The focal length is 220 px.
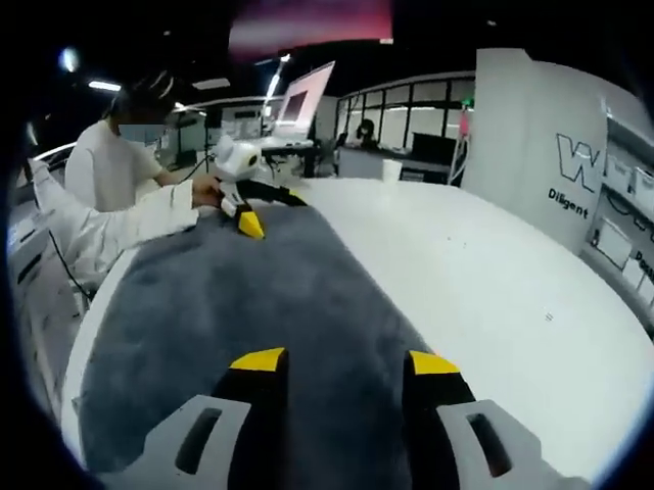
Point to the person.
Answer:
(123, 174)

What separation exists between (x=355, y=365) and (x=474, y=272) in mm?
237

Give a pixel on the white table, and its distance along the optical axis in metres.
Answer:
[491,276], 0.271 metres

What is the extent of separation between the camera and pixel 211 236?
0.296 m

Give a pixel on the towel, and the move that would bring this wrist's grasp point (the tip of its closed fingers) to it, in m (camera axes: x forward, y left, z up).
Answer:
(266,296), offset (0.074, 0.083, 0.014)

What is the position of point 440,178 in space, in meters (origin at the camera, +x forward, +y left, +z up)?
(2.411, -1.289, 0.968)

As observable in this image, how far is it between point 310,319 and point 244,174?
300 mm

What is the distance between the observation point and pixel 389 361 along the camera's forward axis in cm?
15.1

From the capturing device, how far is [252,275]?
0.228 metres

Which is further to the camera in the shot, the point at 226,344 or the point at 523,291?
the point at 523,291

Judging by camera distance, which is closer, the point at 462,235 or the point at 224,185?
the point at 224,185

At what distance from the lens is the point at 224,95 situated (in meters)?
4.144

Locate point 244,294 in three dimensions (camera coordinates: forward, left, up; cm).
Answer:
(20.0, 9.5, -4.1)

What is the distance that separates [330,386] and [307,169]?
2.309 feet

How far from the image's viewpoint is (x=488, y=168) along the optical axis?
198.4cm

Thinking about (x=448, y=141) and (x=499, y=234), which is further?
(x=448, y=141)

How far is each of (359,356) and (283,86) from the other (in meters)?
6.537

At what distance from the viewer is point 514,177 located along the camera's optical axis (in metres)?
1.730

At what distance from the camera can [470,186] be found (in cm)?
226.9

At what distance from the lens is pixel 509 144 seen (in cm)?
164.4
